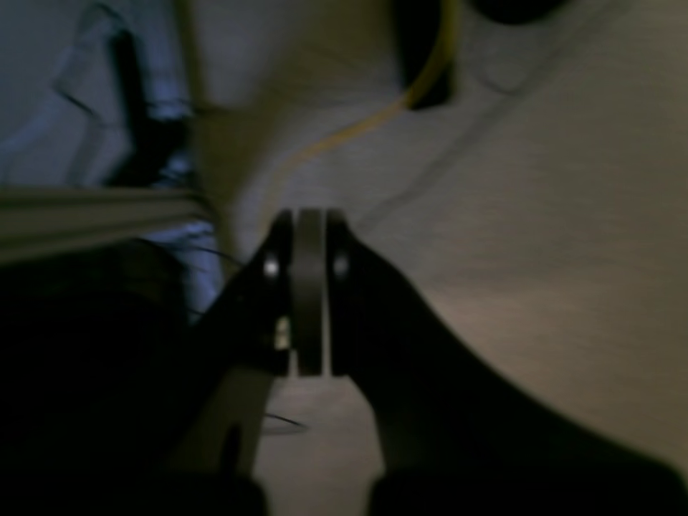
Prompt: how far away is the surface at column 226, row 269 from the camera in this shot
In m, please.
Response: Around 0.786 meters.

Prompt: Estimate how far the surface at column 35, row 221 lies from the surface at column 390, row 247 in the physical scene. In m, please.
Response: Approximately 0.603 meters.

Prompt: Along the viewing direction, how far away is the surface at column 444, row 197, in m?
Response: 0.795 meters, roughly.

Prompt: what depth is the surface at column 595, row 125 at
In m, please.
Response: 0.772 meters, roughly.

Prompt: camera to the surface at column 35, row 221 distance pls
In m, please.
Response: Roughly 0.337 meters.

Prompt: Find the distance between the surface at column 533, row 29 and the surface at column 226, row 269. In m, please.
Response: 0.734 meters

